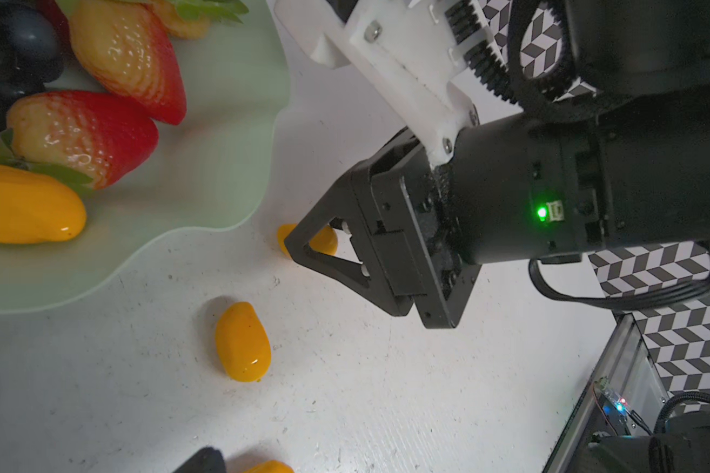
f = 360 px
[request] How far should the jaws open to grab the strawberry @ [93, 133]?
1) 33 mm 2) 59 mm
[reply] 1) 33 mm
